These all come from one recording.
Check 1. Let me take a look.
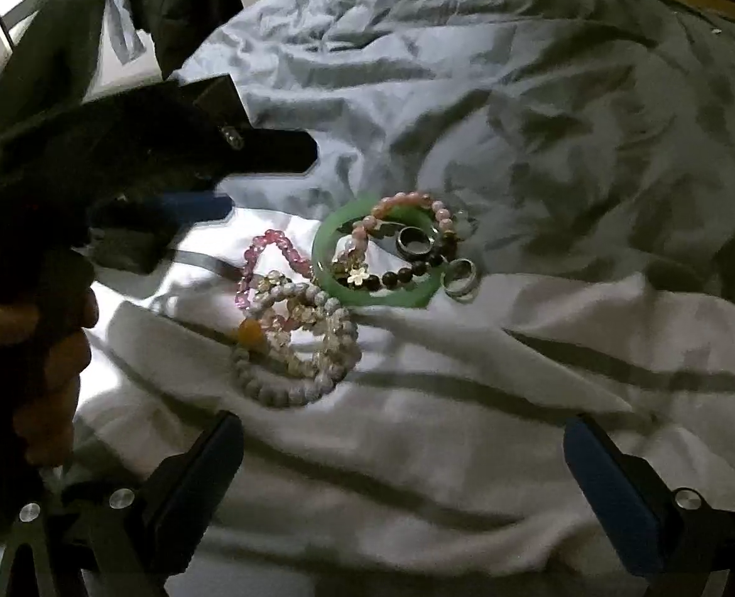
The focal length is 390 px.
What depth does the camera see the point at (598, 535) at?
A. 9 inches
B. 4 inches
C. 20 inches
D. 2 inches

B. 4 inches

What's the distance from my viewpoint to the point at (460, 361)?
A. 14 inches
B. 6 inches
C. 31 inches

B. 6 inches

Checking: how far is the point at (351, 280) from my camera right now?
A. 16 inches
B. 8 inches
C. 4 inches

B. 8 inches

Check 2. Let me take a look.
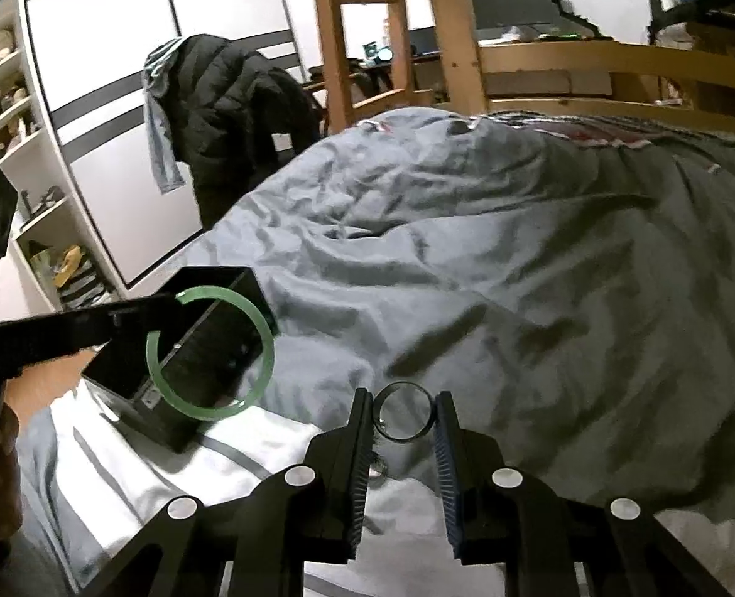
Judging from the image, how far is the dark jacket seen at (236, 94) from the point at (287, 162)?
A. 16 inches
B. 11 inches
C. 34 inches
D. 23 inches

A. 16 inches

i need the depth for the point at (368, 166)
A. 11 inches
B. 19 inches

B. 19 inches

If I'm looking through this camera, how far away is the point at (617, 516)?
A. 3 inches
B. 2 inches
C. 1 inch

B. 2 inches

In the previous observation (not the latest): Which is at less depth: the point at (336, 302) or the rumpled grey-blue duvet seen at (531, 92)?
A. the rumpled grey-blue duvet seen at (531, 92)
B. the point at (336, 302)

B. the point at (336, 302)

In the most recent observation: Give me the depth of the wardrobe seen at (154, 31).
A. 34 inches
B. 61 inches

B. 61 inches

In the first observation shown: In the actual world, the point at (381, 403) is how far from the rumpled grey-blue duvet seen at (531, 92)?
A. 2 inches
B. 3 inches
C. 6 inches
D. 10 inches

D. 10 inches

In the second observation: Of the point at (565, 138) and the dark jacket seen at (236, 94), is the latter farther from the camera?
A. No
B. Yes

B. Yes

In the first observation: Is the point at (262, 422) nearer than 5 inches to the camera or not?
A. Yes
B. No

B. No

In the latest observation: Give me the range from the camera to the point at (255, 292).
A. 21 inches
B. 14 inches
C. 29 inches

B. 14 inches

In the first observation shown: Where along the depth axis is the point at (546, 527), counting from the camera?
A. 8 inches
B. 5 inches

B. 5 inches

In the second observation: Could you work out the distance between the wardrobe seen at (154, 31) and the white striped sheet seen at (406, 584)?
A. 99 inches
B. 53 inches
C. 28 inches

A. 99 inches

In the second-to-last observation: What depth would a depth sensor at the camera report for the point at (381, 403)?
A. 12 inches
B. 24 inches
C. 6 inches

C. 6 inches

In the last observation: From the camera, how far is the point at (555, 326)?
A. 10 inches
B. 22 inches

A. 10 inches

